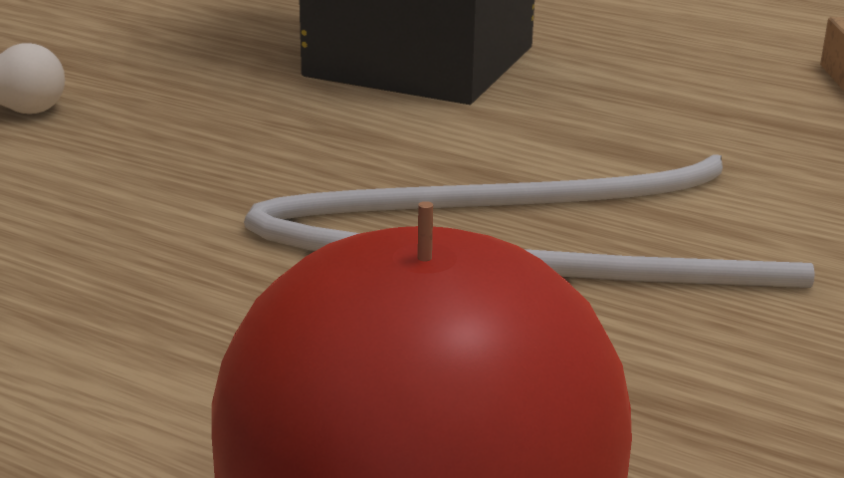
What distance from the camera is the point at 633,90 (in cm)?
48.8

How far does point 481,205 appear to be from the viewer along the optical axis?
1.296 feet

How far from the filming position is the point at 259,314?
0.732ft

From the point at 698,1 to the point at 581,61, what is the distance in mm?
104

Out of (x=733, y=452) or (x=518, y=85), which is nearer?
(x=733, y=452)

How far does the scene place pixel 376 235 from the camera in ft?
0.757

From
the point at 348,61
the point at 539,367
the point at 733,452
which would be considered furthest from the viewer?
the point at 348,61

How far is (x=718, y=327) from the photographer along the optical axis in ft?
1.103

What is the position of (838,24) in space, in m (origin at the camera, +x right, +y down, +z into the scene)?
(0.162, -0.083, 0.496)

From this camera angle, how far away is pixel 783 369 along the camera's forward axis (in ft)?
1.046

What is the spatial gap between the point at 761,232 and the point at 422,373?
0.695 ft

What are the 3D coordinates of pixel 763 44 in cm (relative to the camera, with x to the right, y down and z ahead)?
(14.4, -8.2, 53.8)

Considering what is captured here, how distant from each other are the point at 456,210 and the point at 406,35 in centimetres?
10.0

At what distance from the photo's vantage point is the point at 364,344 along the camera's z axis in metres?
0.205

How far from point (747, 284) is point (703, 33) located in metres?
0.222

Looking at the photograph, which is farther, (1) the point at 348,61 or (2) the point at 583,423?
(1) the point at 348,61

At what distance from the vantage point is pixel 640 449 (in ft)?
0.948

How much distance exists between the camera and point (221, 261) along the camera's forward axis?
363mm

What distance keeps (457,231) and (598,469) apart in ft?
0.165

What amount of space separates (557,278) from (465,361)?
0.108 feet

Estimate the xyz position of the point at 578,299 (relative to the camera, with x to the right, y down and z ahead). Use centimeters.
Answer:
(2.8, 1.1, 22.8)

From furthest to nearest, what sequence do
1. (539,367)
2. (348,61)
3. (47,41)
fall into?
(47,41) → (348,61) → (539,367)

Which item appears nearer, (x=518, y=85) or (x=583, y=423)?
(x=583, y=423)
